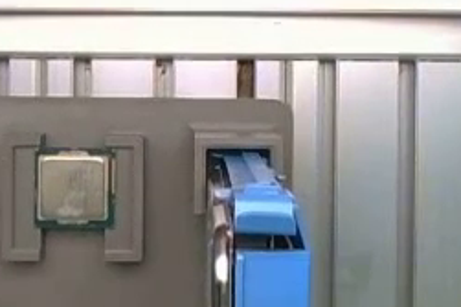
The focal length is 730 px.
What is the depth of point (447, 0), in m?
0.357
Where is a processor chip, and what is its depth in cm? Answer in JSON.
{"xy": [72, 177], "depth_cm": 33.2}
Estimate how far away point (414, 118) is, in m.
0.358
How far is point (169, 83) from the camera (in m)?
0.354
